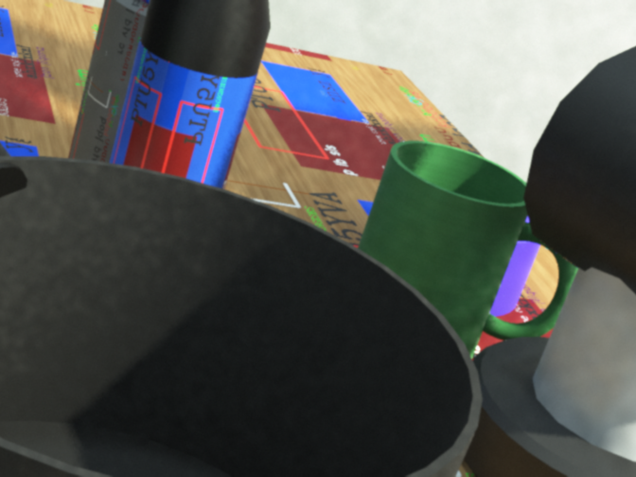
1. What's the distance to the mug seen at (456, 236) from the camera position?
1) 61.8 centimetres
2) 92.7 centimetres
1) 61.8 centimetres
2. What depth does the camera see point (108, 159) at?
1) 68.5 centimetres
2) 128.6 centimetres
1) 68.5 centimetres
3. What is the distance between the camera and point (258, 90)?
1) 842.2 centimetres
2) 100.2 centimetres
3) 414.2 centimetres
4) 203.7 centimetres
2) 100.2 centimetres
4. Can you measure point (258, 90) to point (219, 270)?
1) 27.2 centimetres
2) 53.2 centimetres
2) 53.2 centimetres
